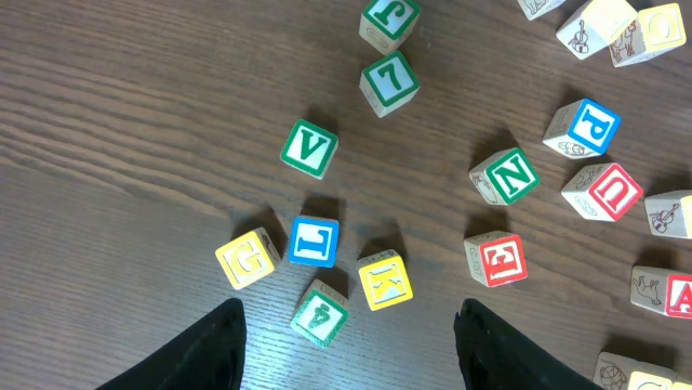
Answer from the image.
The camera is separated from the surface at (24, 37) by 10.1 inches.
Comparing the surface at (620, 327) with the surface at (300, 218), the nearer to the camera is the surface at (300, 218).
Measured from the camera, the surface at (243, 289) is 10.2 inches away.
